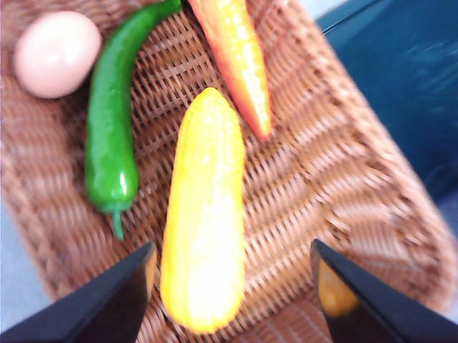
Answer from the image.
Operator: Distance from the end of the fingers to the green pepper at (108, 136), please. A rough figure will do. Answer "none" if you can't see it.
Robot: 12 centimeters
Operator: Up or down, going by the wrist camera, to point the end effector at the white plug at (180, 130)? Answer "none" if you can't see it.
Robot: none
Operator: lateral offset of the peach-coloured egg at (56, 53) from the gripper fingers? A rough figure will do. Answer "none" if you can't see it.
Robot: 11 centimeters to the left
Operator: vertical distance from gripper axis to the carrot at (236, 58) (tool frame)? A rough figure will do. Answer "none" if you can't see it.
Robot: 7 centimeters up
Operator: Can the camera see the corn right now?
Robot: Yes
